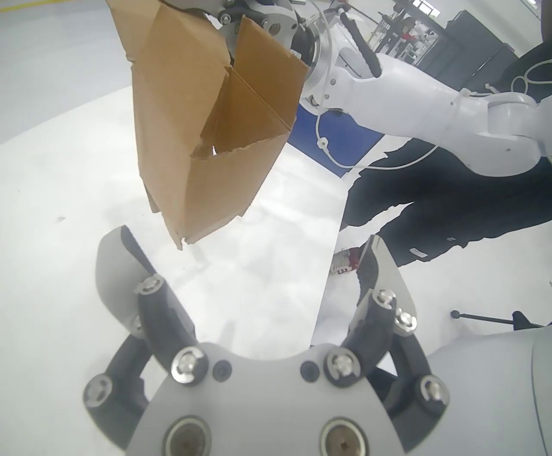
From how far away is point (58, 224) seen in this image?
272 mm

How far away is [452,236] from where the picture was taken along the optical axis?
656 millimetres

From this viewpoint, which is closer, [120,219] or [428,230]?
[120,219]

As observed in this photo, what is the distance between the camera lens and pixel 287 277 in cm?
36.5

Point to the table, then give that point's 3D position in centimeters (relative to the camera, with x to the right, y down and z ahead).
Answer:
(51, 172), at (-34.0, -8.7, 30.2)

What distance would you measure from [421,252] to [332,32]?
2.725 ft

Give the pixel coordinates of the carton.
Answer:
(202, 124)

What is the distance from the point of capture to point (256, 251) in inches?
14.48

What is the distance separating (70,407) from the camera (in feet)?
0.624

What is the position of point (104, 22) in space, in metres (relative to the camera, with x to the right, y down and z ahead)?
(-1.584, -1.986, 1.764)

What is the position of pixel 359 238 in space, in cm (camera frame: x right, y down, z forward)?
(65.0, 7.4, 146.1)

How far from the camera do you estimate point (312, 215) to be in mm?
468

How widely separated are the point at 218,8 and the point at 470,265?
8.944ft

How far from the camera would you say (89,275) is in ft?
0.846

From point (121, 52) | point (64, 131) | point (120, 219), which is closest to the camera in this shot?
point (120, 219)

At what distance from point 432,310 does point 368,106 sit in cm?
169.5

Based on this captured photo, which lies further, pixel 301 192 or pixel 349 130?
pixel 349 130

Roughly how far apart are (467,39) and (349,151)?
1242mm

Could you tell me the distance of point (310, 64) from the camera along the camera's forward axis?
0.742 ft
